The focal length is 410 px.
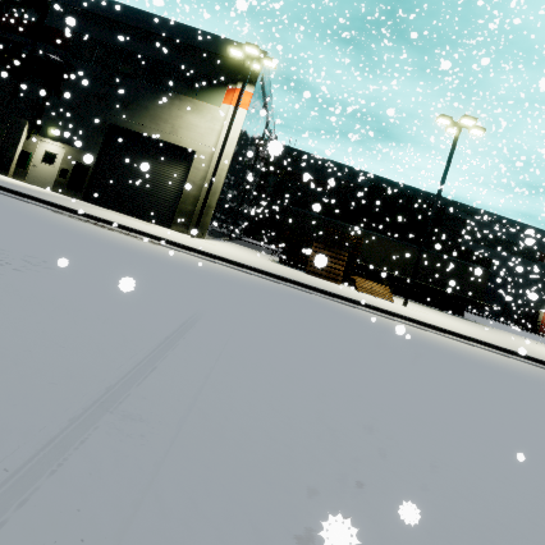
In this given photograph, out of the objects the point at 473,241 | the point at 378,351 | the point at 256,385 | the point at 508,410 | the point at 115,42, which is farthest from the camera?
the point at 473,241

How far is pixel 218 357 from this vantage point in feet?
18.7

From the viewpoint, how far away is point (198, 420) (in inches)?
154

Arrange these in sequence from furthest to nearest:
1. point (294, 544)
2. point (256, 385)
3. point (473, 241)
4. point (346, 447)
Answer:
1. point (473, 241)
2. point (256, 385)
3. point (346, 447)
4. point (294, 544)

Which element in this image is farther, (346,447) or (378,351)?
(378,351)

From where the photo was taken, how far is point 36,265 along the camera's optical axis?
7429 millimetres

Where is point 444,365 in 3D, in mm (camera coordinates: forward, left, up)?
(10212, -4264, -2217)

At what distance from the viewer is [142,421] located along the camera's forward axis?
3.63 m

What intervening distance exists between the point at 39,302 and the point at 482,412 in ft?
23.2

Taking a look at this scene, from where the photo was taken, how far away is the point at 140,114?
2206 centimetres

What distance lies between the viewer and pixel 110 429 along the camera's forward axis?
11.1 ft

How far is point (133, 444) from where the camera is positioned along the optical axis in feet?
10.9

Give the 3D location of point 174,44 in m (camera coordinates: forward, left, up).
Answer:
(21.61, 5.41, 12.73)

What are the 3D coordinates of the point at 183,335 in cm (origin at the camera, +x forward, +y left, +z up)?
(614, 125, -86)

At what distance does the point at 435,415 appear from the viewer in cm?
618

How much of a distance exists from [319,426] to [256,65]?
20520mm

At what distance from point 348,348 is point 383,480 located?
4837mm

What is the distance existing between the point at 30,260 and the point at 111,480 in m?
6.01

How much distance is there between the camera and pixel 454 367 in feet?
33.7

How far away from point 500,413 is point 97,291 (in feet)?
23.8

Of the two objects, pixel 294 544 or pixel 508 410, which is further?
pixel 508 410

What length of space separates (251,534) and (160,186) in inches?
859

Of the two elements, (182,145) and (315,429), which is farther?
(182,145)
